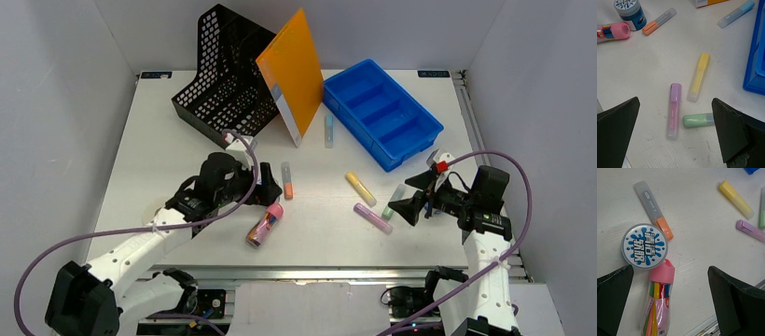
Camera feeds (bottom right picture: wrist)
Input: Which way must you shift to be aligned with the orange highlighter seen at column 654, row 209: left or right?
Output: left
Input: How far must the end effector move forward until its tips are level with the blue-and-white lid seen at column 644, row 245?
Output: 46 millimeters
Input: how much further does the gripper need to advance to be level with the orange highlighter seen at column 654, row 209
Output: 139 millimeters
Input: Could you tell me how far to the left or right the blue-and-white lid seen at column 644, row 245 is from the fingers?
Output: left: 36 millimeters
